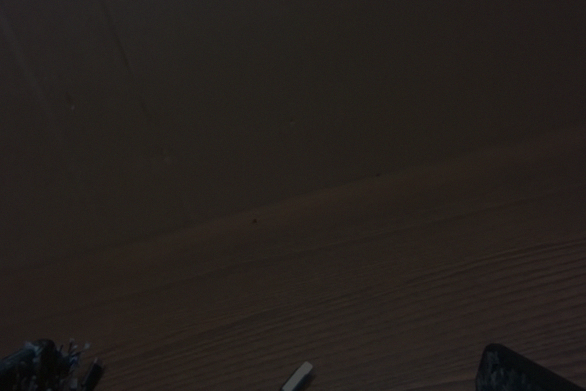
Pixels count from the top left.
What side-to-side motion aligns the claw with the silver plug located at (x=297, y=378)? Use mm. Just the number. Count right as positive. +15
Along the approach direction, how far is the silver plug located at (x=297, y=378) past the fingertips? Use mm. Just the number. 167
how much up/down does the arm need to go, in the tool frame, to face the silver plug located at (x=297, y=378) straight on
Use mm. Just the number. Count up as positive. -181
